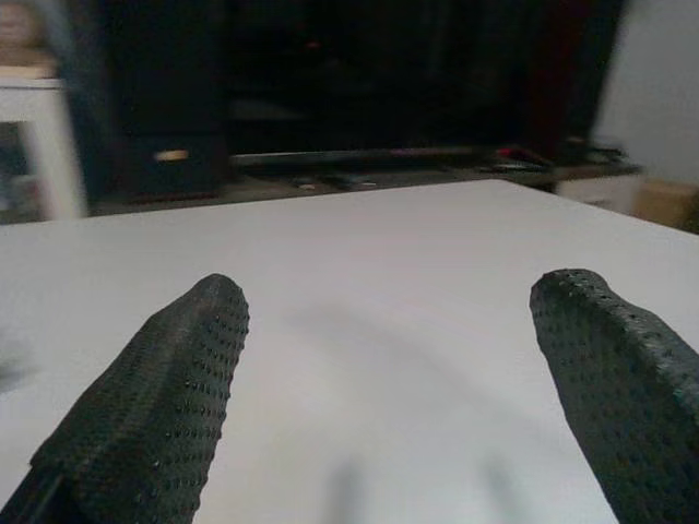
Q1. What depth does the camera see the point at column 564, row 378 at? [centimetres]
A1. It's 8.8 centimetres away.

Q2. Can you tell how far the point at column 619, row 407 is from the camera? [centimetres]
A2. 7.0 centimetres, roughly.

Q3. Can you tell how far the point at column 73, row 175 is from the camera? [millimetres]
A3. The point at column 73, row 175 sits about 975 millimetres away.

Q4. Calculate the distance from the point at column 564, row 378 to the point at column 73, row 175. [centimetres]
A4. Best guess: 112.5 centimetres.

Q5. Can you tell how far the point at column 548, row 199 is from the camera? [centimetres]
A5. Approximately 90.6 centimetres.

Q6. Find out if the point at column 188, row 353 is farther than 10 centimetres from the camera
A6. No.

